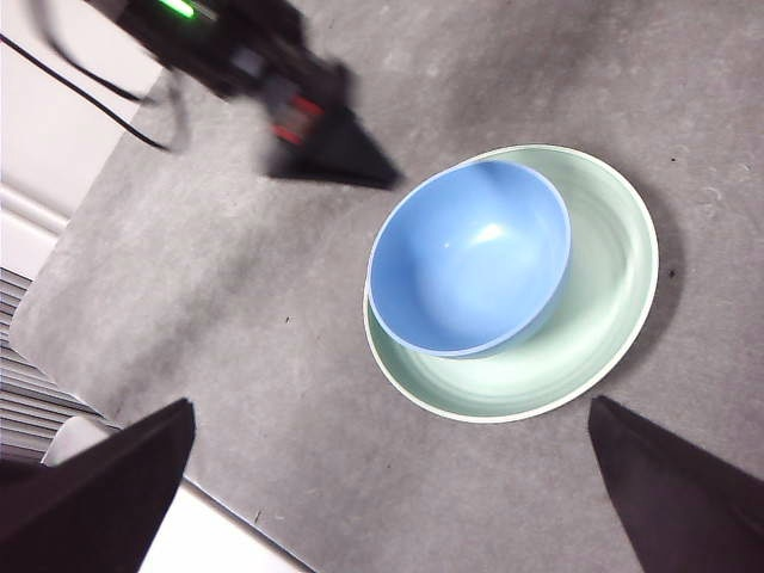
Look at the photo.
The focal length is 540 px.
Tell me: does a rightward step of the gripper take it toward the plate at (521, 382)? Write 1 for yes and 0 for no.
1
Could you work out how the blue bowl at (468, 263) must move to reach the plate at (521, 382), in terms of the camera's left/right, up/down and forward/back? Report lengths in centimetres.
2.5 right / 7.7 down / 5.6 back
